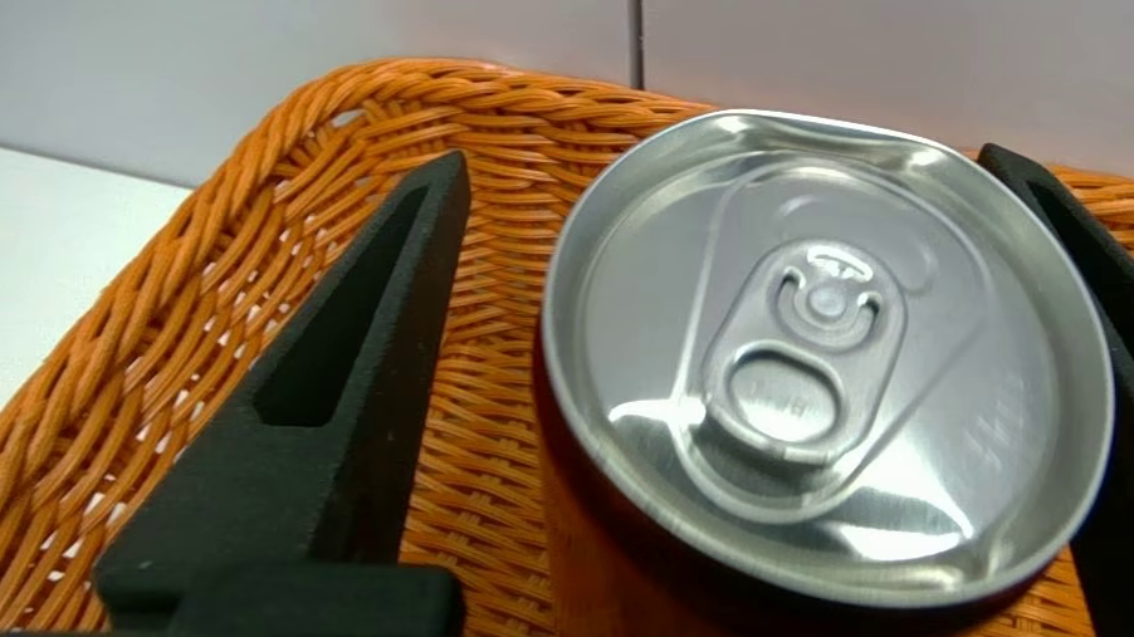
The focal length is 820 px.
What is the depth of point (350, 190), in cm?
22.0
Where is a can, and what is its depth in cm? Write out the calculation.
Position in the image: (827, 357)
Endpoints: (546, 301), (1112, 420)
Size in the image = sqrt((1112 - 546)**2 + (420 - 301)**2) = 578 px
Real size ~ 5.4 cm
Depth = focal length * real size / size in the image = 820 * 5.4 / 578 = 7.7 cm
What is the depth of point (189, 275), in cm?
17.9
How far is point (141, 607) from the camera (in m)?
0.057
